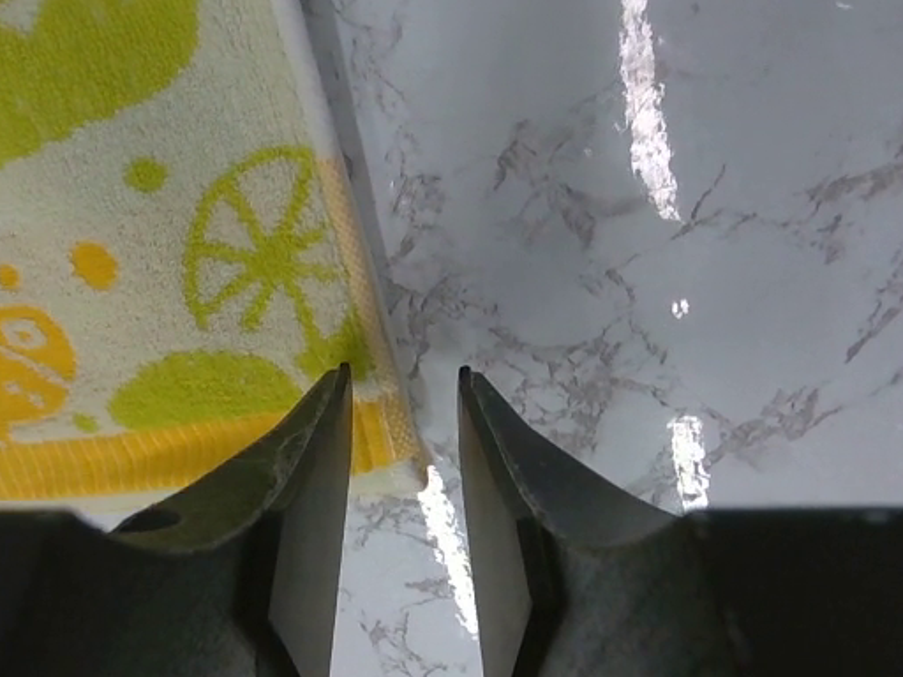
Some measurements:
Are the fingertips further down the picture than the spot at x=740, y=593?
No
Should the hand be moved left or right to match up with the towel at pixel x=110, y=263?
Left
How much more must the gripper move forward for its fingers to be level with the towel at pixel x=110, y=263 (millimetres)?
23mm
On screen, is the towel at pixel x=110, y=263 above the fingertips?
Yes
